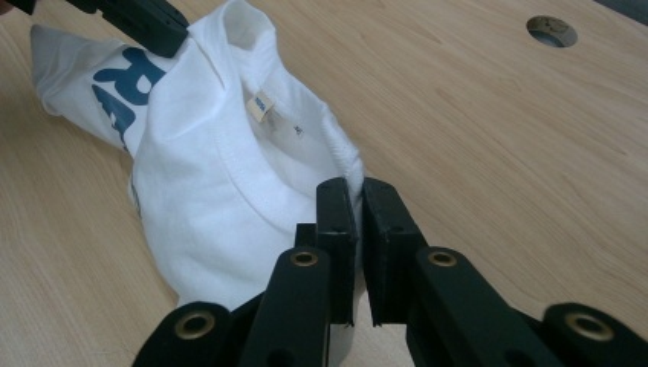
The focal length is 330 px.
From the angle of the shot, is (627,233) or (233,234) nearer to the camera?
(233,234)

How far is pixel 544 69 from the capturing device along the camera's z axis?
0.302 metres

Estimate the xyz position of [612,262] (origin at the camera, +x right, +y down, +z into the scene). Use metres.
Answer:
(0.187, 0.051, 0.214)

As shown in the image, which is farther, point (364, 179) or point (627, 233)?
point (627, 233)

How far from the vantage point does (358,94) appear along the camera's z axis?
10.89 inches

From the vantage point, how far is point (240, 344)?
0.197ft

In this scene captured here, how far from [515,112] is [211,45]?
0.791 feet

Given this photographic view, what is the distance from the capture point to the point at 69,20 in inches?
12.11

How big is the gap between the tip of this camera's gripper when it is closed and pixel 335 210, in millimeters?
27

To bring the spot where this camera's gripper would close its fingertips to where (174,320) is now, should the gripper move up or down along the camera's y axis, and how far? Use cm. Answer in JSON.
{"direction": "down", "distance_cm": 1.7}

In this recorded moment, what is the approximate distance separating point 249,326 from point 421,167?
8.02 inches

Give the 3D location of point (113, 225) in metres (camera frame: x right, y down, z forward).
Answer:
(-0.135, 0.027, 0.212)

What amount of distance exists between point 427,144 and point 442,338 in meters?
0.215

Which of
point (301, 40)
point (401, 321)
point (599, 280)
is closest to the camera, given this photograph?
point (401, 321)

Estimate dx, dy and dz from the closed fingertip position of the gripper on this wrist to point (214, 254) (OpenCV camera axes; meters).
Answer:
(-0.047, 0.018, 0.004)

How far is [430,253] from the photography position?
0.230 feet

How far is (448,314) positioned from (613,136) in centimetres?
30.7

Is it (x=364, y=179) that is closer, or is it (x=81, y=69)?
(x=364, y=179)

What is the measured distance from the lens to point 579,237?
0.221 meters

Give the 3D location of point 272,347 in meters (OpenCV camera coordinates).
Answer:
(-0.007, 0.024, 0.048)

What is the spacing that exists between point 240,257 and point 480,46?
310 mm

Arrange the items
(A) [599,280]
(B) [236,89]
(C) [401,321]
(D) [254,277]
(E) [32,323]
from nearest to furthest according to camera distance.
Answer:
(C) [401,321] < (D) [254,277] < (B) [236,89] < (E) [32,323] < (A) [599,280]

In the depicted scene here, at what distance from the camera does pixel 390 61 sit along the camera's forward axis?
298 millimetres

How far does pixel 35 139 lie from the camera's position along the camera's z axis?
242 millimetres

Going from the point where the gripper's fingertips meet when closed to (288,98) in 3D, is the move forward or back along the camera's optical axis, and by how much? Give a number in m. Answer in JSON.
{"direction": "forward", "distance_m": 0.045}

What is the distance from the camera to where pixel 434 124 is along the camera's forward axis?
26.4cm

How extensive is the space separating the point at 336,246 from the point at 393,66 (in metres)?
0.256
